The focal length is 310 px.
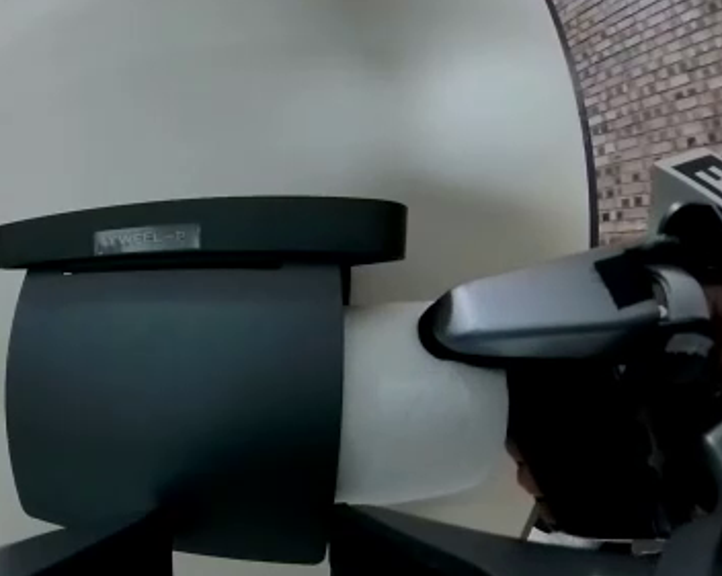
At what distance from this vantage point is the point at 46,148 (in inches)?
6.44

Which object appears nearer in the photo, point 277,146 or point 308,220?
point 308,220

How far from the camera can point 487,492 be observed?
0.834 ft

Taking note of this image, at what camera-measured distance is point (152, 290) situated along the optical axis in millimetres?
90

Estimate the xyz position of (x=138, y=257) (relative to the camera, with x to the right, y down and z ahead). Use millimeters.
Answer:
(-76, -15, 92)

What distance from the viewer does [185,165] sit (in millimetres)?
192

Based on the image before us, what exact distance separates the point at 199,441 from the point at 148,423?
19mm

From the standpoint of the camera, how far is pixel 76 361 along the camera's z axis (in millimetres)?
73

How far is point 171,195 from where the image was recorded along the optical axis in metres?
0.188

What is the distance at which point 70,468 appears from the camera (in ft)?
0.203

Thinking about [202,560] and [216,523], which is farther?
[202,560]

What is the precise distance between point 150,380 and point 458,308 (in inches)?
4.07

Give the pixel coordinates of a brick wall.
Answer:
[696, 33]

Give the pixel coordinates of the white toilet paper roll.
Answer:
(419,423)

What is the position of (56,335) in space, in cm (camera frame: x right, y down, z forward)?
(-10.5, 1.1, 7.3)

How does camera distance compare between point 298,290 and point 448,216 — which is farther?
point 448,216

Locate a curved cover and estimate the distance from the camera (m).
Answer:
(173, 402), 0.079 m

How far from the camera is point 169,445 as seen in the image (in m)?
0.075

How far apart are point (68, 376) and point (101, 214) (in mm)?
61

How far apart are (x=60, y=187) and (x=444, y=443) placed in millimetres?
294
